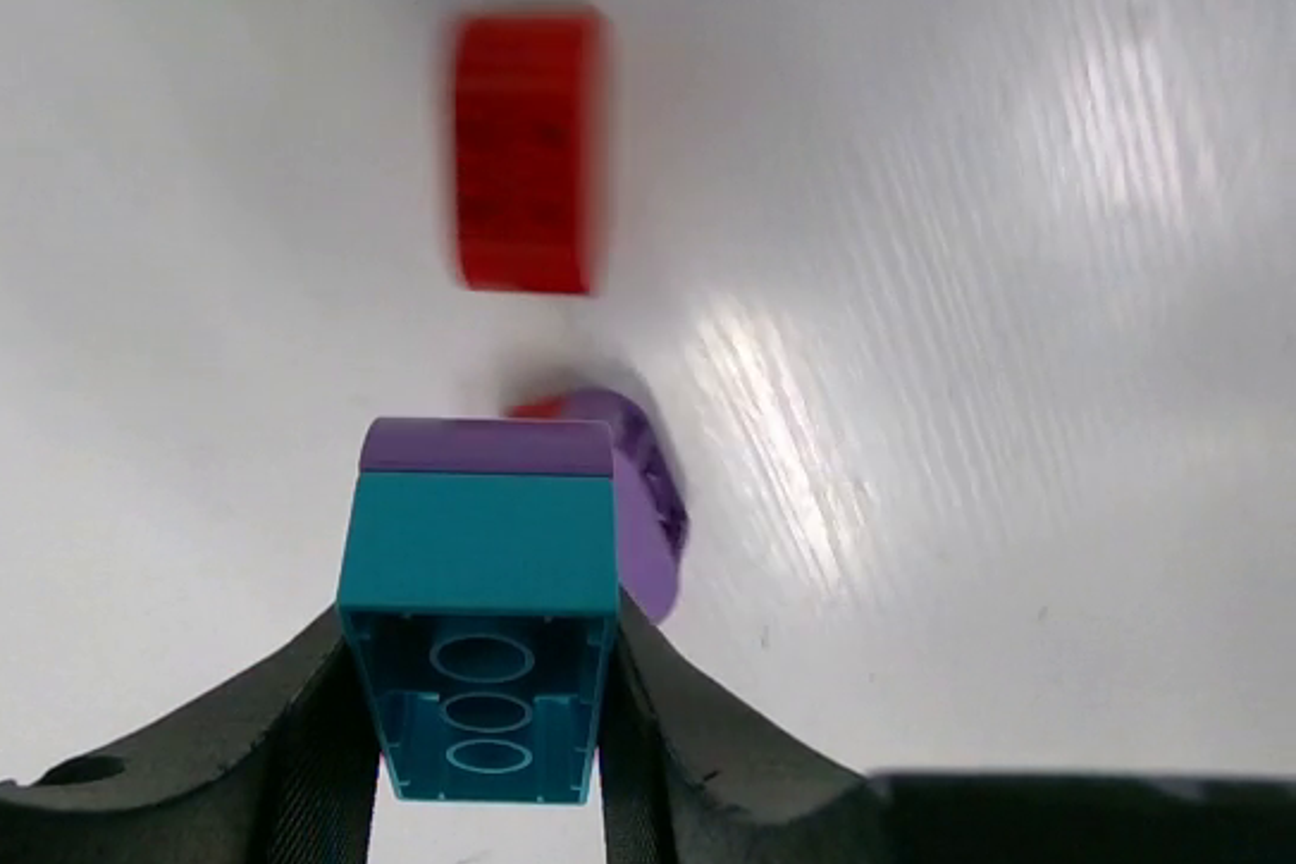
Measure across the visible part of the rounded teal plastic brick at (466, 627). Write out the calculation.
Real size ≈ 3.1 cm
Opposite edges: (344, 625), (613, 631)
Size in pixels = √((613 − 344)² + (631 − 625)²) = 269 px
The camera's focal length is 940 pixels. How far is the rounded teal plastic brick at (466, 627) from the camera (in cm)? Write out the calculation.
Distance = focal length × real size ÷ size in pixels = 940 × 3.1 ÷ 269 = 10.8 cm
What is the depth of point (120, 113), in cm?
27.6
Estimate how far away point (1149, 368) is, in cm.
23.9
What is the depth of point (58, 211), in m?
0.293
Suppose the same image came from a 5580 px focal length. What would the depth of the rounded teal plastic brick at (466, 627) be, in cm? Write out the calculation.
Distance = focal length × real size ÷ size in pixels = 5580 × 3.1 ÷ 269 = 64.3 cm
